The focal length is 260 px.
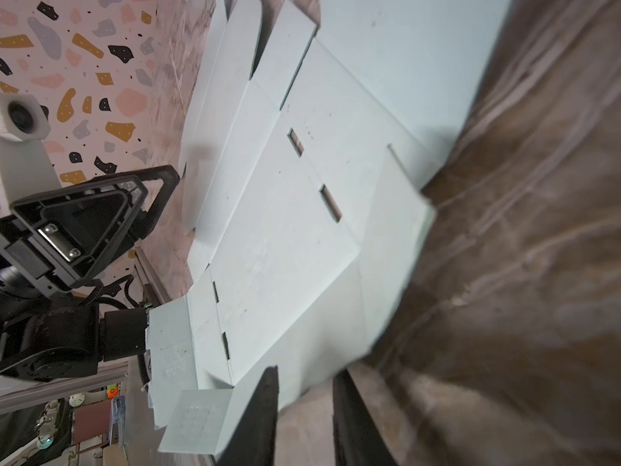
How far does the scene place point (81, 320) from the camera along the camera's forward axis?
1.052 feet

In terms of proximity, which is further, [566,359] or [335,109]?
[335,109]

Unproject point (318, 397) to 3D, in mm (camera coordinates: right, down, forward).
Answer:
(4, 73, 125)

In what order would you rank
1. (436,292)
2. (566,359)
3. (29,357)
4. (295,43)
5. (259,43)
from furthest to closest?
(29,357), (259,43), (295,43), (436,292), (566,359)

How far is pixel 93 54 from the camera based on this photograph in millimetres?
529

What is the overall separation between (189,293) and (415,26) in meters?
0.27

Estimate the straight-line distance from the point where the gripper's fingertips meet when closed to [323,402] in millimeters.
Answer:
38

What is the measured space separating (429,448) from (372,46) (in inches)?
5.05

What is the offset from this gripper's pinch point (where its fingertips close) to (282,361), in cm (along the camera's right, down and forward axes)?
(-1.1, 1.2, 4.0)

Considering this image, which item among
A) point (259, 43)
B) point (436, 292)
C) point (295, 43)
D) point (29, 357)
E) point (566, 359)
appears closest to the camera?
point (566, 359)

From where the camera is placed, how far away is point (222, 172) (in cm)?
21.3

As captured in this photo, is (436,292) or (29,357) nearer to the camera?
(436,292)

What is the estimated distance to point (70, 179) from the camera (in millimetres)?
541

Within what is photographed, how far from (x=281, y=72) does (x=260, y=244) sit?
0.09 meters

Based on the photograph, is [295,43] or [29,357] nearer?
[295,43]

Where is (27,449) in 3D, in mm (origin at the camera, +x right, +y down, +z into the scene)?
(-937, 671, 850)

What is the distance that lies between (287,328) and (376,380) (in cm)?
4.9

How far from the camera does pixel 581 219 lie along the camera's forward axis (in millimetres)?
62

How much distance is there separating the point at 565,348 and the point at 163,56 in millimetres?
590

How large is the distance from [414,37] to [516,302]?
0.08m

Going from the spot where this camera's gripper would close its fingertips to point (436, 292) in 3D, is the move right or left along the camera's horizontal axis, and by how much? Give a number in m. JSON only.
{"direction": "right", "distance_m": 0.044}

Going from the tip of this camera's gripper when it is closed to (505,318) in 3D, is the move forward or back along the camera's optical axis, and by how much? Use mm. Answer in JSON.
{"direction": "back", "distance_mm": 23}

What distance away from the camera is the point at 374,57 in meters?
0.09

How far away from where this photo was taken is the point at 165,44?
1.436 ft

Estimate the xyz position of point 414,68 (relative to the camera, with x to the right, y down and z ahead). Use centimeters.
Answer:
(3.1, -4.7, 8.0)

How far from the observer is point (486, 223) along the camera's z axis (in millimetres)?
76

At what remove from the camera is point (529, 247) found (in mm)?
69
